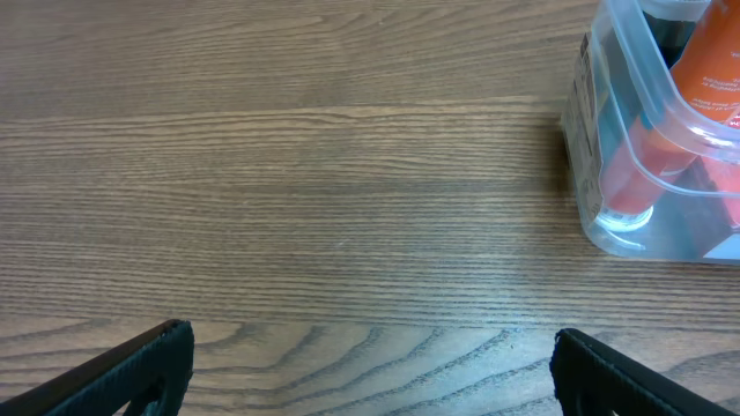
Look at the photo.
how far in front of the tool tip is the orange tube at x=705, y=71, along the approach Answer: 63mm
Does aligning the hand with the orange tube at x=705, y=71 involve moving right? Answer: yep
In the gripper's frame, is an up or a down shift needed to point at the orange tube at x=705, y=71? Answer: up
